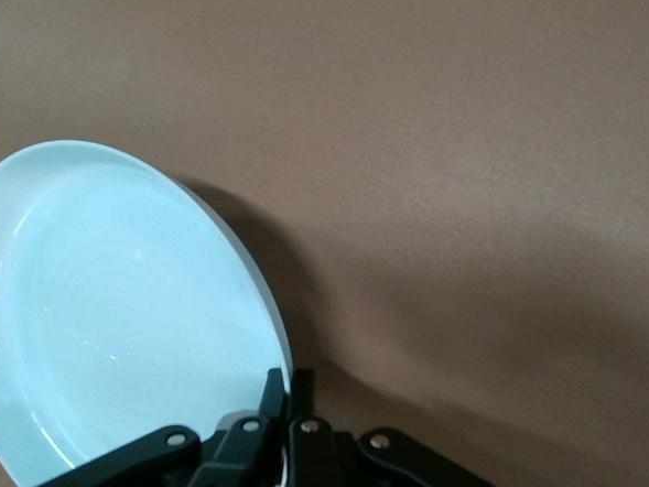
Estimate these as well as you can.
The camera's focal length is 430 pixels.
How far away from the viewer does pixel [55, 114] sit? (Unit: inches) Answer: The camera is 9.5 in from pixel [55, 114].
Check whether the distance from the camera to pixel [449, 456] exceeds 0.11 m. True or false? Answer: True
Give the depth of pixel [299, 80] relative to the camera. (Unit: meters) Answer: Looks like 0.179 m.
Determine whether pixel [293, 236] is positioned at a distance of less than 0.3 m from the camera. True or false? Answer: True
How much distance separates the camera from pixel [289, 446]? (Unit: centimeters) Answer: 11.1 cm from the camera.
